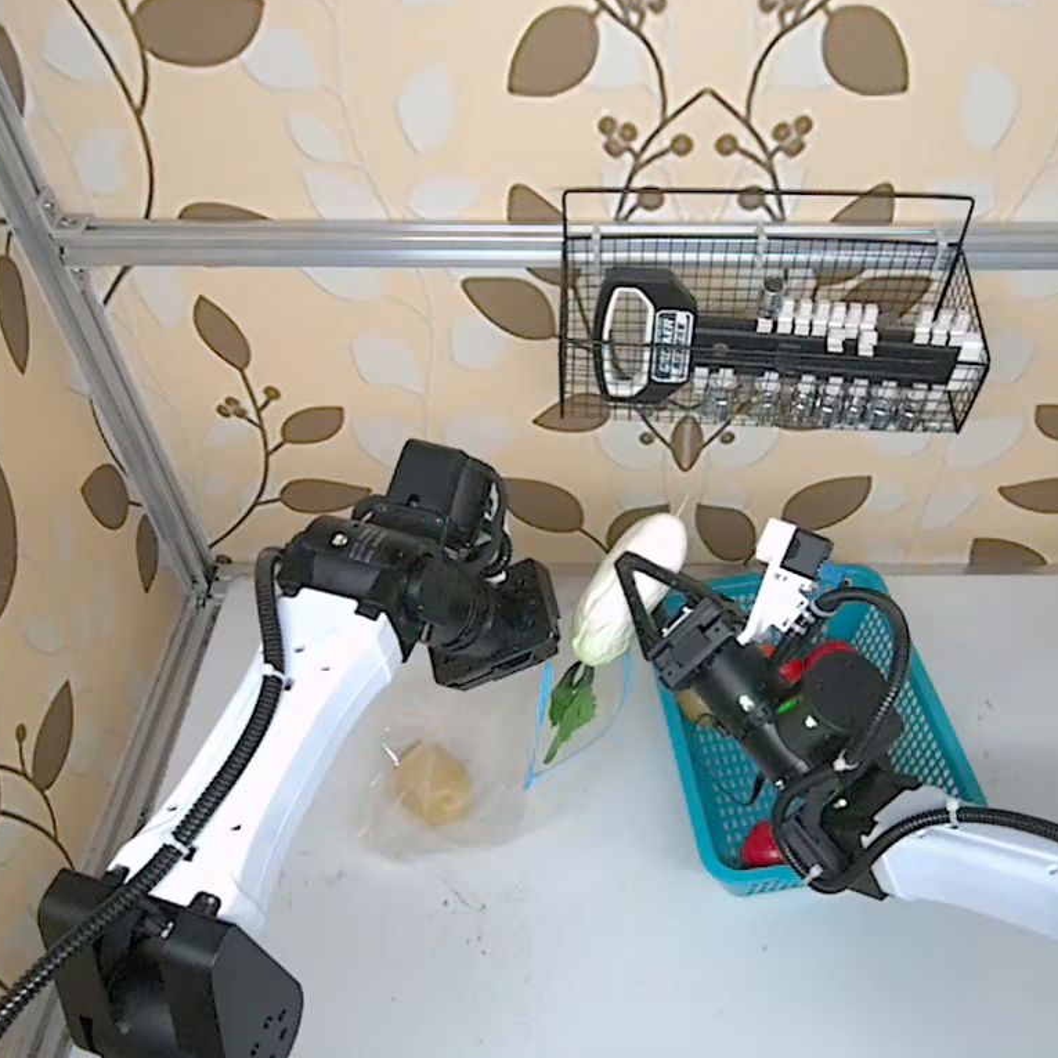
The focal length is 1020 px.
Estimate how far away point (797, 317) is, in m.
0.831
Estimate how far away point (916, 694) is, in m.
0.993
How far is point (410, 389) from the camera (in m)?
1.064
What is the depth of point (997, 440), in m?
1.122
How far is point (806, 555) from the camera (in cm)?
70.2
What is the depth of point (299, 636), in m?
0.533
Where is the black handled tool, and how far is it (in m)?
(650, 343), 0.853 m
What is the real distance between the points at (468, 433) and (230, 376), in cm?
25.0
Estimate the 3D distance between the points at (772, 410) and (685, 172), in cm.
22.3
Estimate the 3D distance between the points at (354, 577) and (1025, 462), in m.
0.854
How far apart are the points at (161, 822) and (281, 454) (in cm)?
74.1
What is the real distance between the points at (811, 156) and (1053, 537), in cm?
57.0
